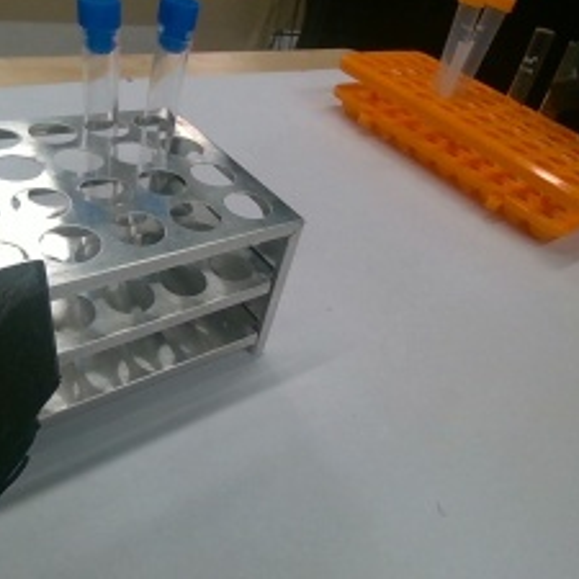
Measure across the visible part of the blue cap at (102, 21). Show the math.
Real size ≈ 1.5 cm
Edge pixels: (78, 21), (119, 21)
Apparent size = 119 - 78 = 41 px
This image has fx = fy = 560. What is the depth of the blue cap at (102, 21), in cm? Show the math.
Distance from the camera = focal length * real size / apparent size = 560 * 1.5 / 41 = 20.5 cm
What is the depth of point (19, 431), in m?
0.078
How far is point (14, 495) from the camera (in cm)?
18.3
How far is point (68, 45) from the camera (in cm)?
159.0
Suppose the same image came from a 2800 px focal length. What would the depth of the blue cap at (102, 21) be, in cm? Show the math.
Distance from the camera = focal length * real size / apparent size = 2800 * 1.5 / 41 = 102.4 cm
